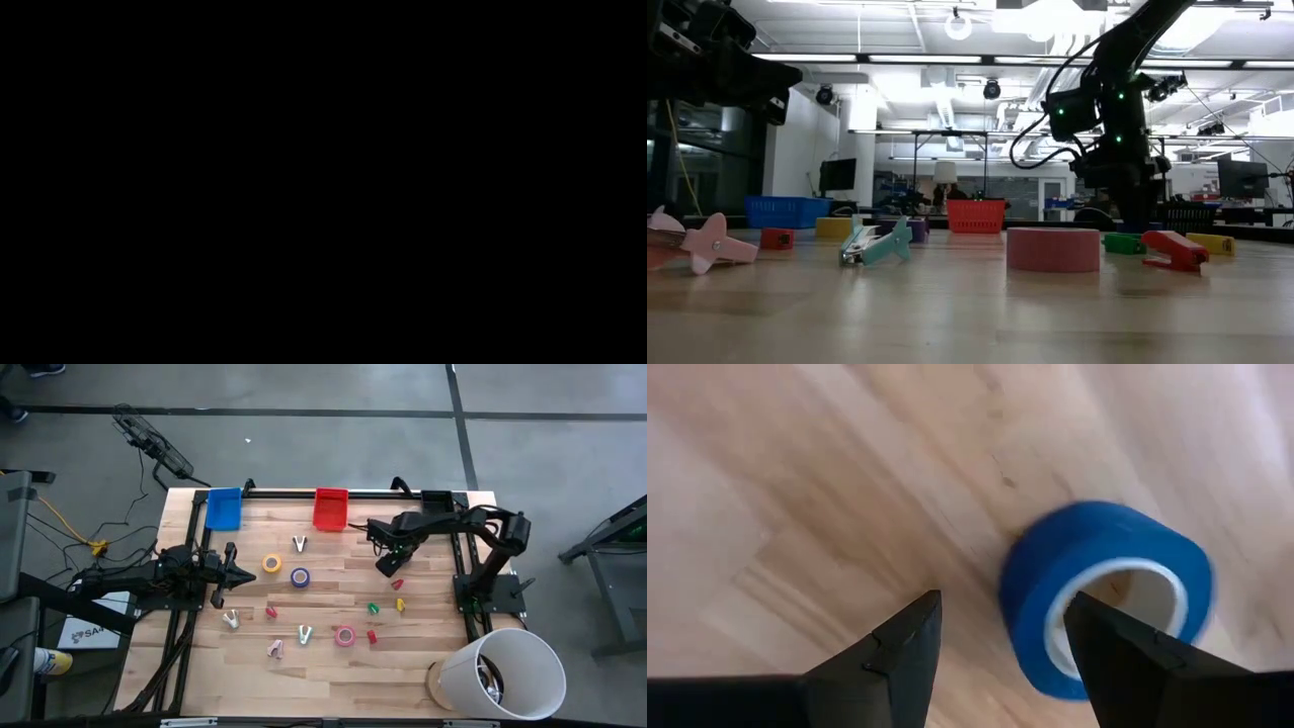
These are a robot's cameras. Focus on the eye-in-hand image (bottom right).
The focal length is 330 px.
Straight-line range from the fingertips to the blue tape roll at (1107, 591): 3.5 centimetres.
